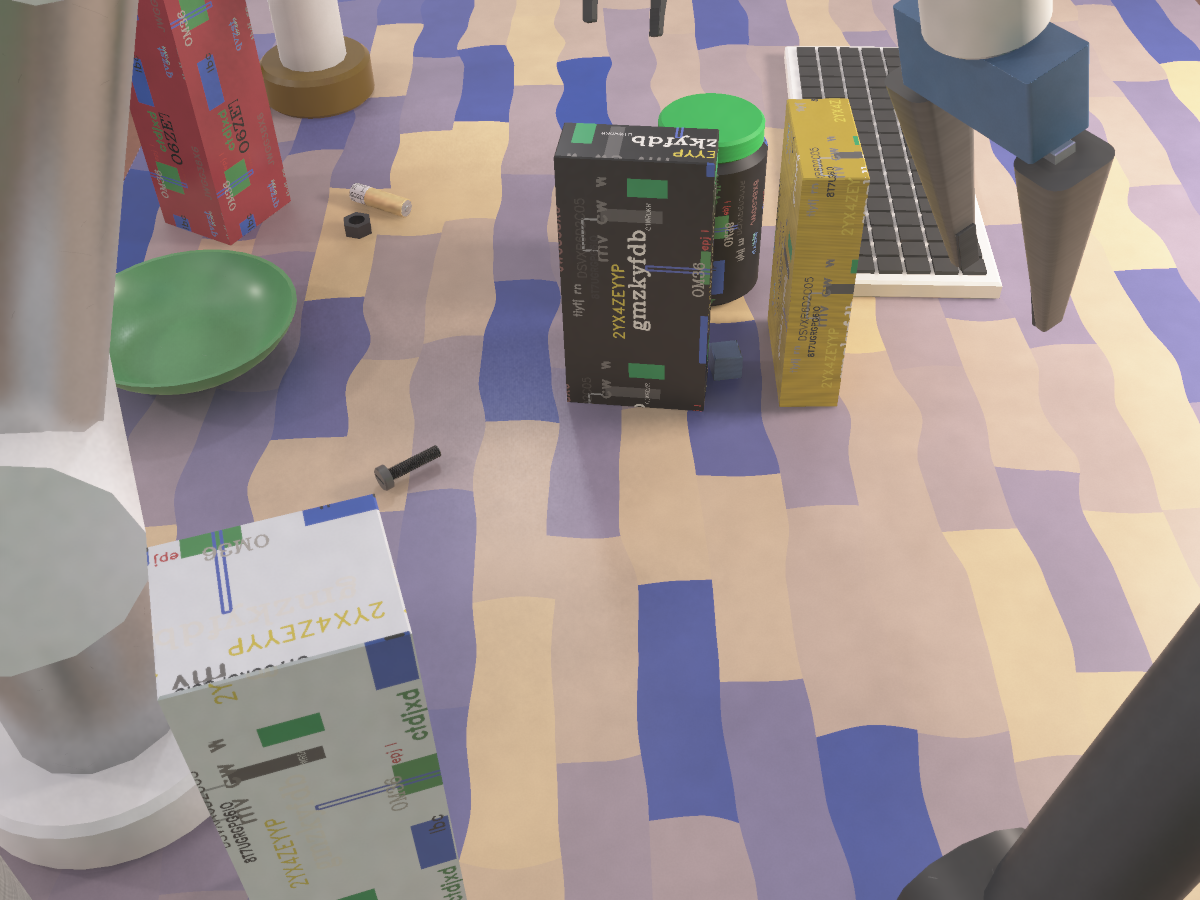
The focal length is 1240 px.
The box at <636, 262> is how far from the battery at <380, 200>? I need it in centimetres. Answer: 31.4cm.
What is the distance between the camera and the box at <636, 262>? I need it in centimetres. Answer: 70.3cm.
Using depth, how far is the spot at pixel <129, 727> from the spot at pixel <220, 439>? I need it in centimetres. Answer: 25.5cm.
I'm trying to tell which is farther from the camera, the battery at <380, 200> or the spot at pixel <1097, 399>. Answer: The battery at <380, 200>.
What's the camera depth reading for the spot at pixel <129, 727>? I need it in centimetres. Answer: 54.9cm.
